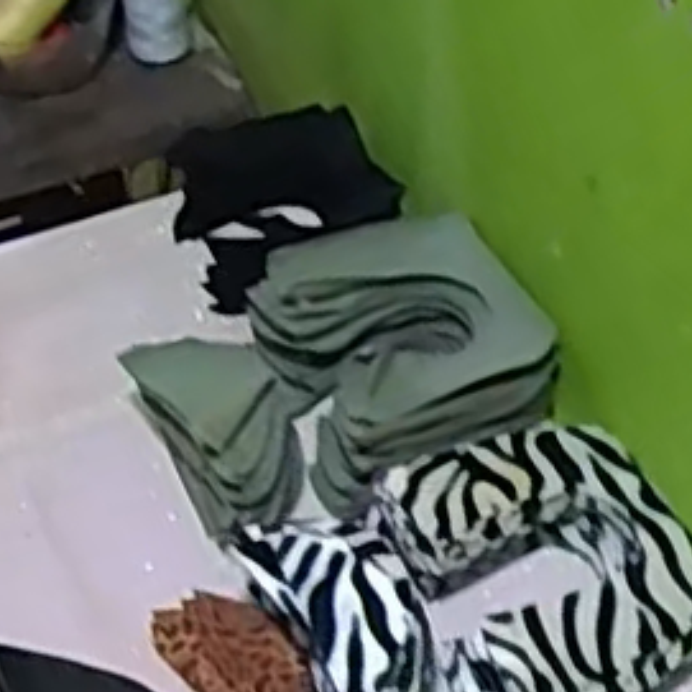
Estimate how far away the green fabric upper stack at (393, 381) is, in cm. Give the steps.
Endpoints: (306, 475), (559, 345)
True size ~ 16.2 cm
Size in the image = sqrt((559 - 306)**2 + (475 - 345)**2) = 284 px
Focal length ~ 1440 px
Distance = focal length * true size / size in the image = 1440 * 16.2 / 284 = 82.1 cm
